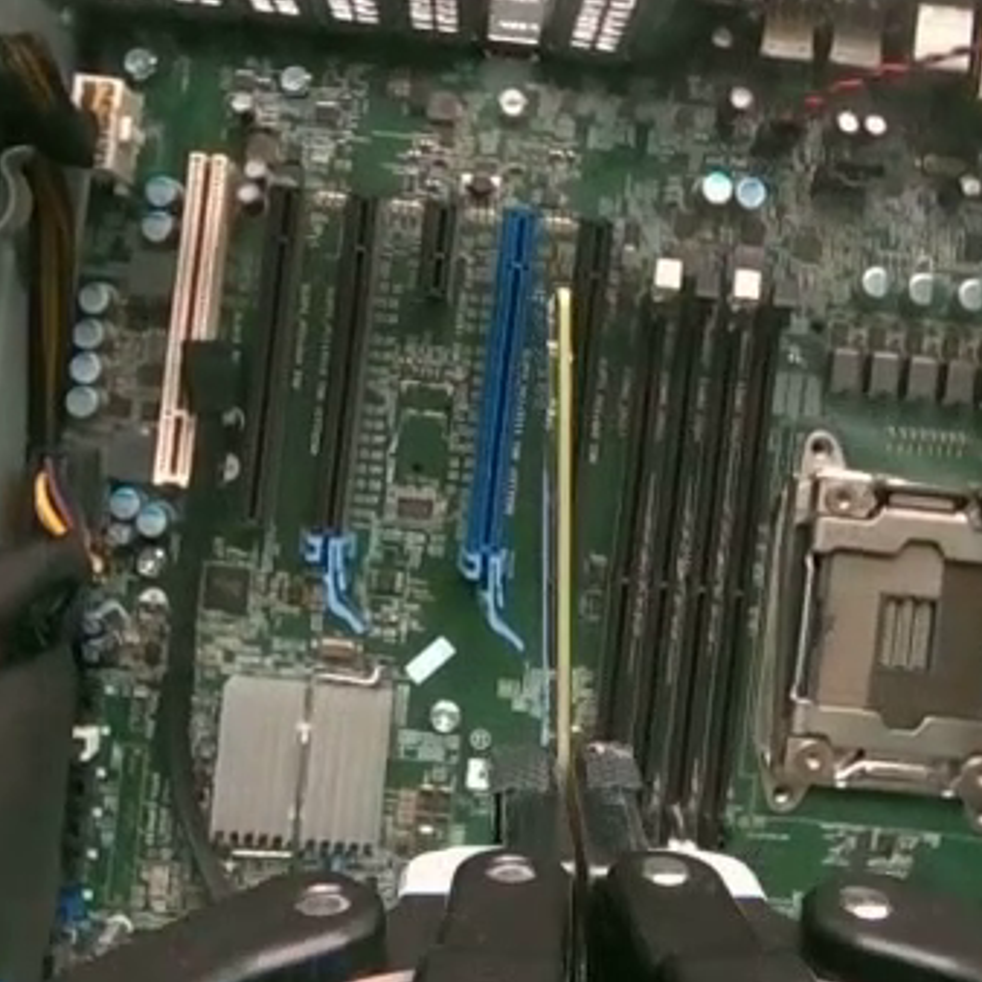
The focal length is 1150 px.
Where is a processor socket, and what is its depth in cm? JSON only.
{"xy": [907, 588], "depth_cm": 30.7}
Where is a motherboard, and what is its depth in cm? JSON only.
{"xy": [719, 422], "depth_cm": 30.7}
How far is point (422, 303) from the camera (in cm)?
30.8
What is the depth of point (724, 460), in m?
0.306
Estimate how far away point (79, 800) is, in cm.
30.1
